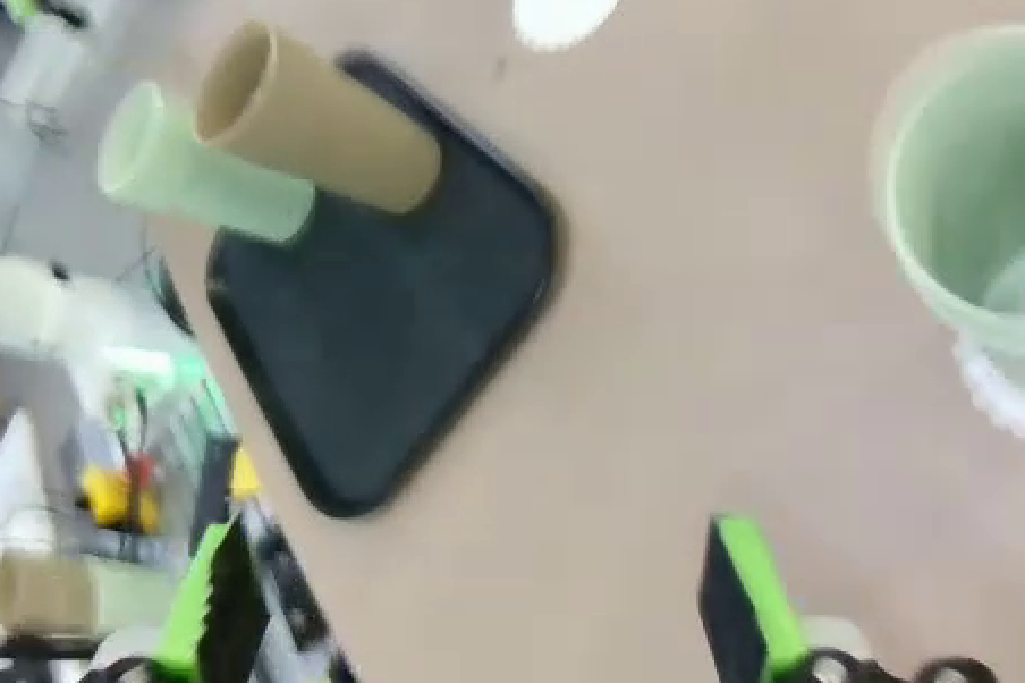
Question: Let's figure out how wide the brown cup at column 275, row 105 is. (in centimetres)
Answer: 6.9

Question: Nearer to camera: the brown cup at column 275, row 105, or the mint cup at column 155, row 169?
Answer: brown cup

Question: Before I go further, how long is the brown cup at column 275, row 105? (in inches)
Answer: 6.7

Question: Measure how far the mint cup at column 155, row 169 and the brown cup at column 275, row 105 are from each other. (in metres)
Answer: 0.144

